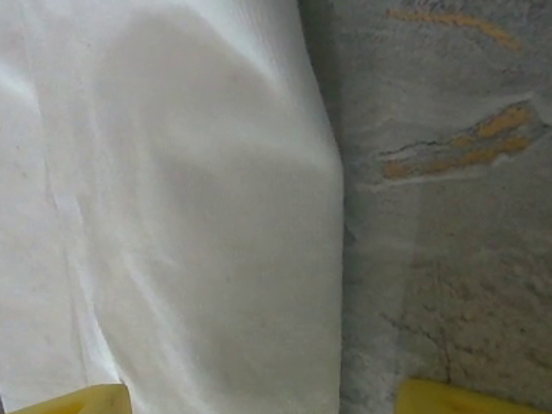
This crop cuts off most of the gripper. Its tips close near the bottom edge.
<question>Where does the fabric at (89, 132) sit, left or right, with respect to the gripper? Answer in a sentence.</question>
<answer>In the photo, the fabric at (89, 132) is found to the left of the gripper.</answer>
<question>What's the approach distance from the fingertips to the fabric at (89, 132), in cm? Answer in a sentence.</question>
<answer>Only counting the approach direction, the fabric at (89, 132) is forward of the fingertip plane by 4.4 centimeters.</answer>
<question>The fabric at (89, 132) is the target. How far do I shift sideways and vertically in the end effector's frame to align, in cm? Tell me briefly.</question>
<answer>Shift 3.7 centimeters left and 3.3 centimeters up.</answer>
